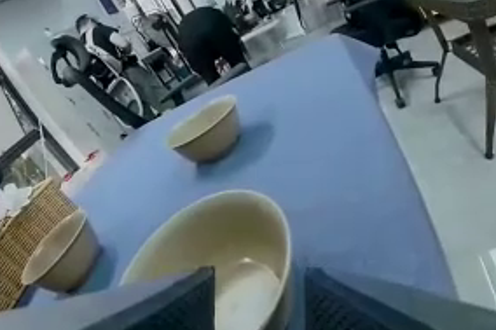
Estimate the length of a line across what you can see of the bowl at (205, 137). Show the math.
Real size ≈ 8.8 cm
Opposite edges: (180, 154), (237, 114)
Size in pixels = √((237 − 180)² + (154 − 114)²) = 70 px
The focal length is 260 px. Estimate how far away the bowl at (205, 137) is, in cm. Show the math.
Distance = focal length × real size / size in pixels = 260 × 8.8 / 70 = 32.7 cm
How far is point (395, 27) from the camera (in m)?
1.30
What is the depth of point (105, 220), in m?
0.37
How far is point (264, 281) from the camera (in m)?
0.15
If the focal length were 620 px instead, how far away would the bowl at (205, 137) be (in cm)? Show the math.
Distance = focal length × real size / size in pixels = 620 × 8.8 / 70 = 77.9 cm
